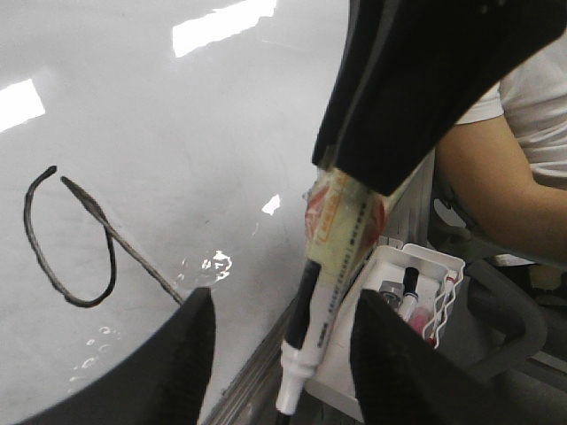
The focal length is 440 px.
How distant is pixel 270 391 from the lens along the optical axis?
0.711 feet

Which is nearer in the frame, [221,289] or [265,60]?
[221,289]

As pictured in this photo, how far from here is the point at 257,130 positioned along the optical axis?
29.9 centimetres

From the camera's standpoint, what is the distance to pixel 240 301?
0.764 feet

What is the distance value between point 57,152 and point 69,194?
0.072 feet

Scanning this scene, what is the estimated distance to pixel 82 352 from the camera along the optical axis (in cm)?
18.0

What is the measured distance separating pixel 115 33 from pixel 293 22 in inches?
6.83

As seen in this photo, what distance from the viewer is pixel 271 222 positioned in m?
0.271

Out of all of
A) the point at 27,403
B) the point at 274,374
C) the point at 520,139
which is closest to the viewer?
the point at 27,403

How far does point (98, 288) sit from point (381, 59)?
0.152m

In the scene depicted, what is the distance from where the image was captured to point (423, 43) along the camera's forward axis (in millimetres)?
125

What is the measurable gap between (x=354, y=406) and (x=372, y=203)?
0.536 feet

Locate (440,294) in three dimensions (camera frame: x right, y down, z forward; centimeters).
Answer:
(16.7, 10.6, 46.7)

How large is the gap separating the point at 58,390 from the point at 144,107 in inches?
5.89

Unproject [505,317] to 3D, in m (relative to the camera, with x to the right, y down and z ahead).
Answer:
(0.369, 0.204, 0.735)

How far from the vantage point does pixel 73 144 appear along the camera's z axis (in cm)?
21.6

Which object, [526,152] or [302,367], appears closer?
[302,367]

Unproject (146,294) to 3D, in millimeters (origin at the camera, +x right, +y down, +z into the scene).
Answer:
(-64, 46, 205)

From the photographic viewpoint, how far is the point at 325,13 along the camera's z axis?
1.389 feet

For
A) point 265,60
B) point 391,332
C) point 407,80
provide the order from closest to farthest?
point 391,332 < point 407,80 < point 265,60

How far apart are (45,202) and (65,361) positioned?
0.070m

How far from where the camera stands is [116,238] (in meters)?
0.209

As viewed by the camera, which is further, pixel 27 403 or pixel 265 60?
pixel 265 60
